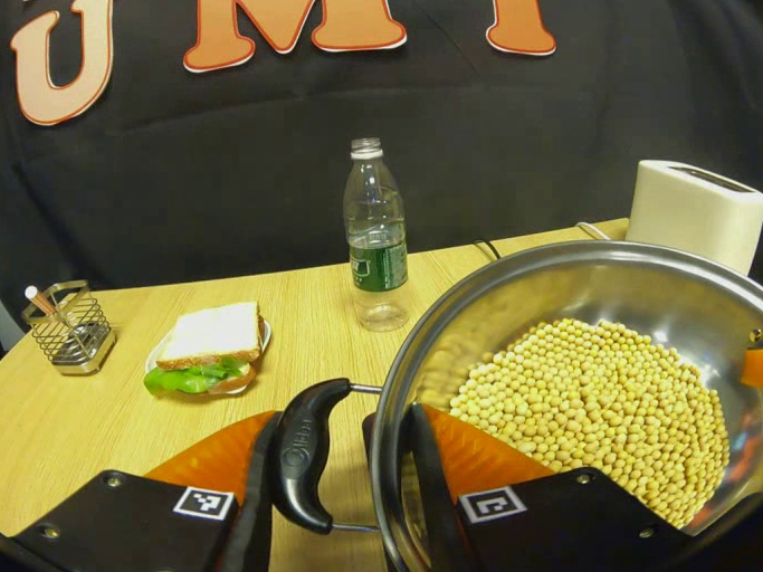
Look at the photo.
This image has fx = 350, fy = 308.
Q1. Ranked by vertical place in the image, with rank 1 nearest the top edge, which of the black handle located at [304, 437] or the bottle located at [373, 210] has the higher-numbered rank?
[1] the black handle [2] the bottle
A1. 1

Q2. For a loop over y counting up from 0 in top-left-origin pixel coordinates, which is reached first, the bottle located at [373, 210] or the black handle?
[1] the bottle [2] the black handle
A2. 1

